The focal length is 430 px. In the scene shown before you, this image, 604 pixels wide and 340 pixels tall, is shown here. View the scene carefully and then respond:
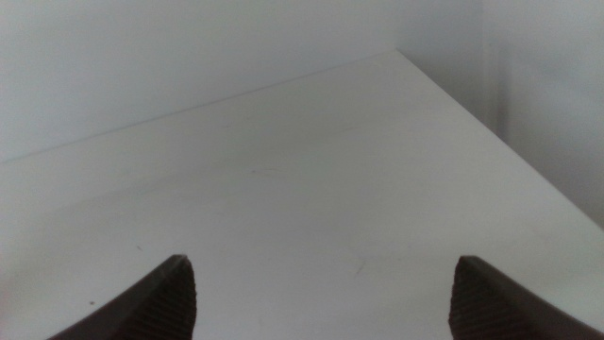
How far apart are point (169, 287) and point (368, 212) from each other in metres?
0.286

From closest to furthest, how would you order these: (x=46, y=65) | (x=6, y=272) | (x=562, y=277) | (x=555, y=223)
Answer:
(x=562, y=277) < (x=555, y=223) < (x=6, y=272) < (x=46, y=65)

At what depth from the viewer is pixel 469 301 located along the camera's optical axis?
10.7cm

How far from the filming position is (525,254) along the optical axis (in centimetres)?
29.8

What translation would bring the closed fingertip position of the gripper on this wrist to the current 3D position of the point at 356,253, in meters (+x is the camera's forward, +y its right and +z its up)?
(0.213, 0.035, -0.034)

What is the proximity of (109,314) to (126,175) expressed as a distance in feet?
1.526

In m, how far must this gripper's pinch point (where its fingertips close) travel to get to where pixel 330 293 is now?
0.195

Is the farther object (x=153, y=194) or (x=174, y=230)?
(x=153, y=194)

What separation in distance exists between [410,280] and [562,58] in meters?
0.372

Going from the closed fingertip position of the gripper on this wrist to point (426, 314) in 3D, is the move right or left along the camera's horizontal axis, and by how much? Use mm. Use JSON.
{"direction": "right", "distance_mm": 73}

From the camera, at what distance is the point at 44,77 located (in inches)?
24.08

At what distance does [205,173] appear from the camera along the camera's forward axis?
18.89 inches

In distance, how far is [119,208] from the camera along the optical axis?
0.455 metres

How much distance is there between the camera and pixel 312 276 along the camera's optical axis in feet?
1.056

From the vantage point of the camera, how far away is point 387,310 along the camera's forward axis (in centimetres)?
28.4

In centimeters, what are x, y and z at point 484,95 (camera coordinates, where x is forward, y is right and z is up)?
(72.4, 30.8, 12.3)

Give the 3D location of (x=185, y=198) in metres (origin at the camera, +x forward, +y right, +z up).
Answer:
(0.444, -0.121, -0.031)

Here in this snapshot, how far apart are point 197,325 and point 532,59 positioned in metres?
0.524

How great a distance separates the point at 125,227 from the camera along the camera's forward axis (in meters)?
0.425

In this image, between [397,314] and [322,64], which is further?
[322,64]

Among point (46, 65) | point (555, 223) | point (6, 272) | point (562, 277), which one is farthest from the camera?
point (46, 65)

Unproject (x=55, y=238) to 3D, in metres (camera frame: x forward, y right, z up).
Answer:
(0.431, -0.248, -0.070)

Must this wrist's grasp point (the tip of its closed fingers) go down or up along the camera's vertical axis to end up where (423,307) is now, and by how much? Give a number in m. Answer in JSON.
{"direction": "down", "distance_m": 0.059}

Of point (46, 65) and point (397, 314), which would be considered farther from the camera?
point (46, 65)

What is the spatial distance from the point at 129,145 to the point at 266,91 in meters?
0.211

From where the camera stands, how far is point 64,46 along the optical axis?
23.44 inches

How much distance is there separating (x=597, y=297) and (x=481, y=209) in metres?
0.100
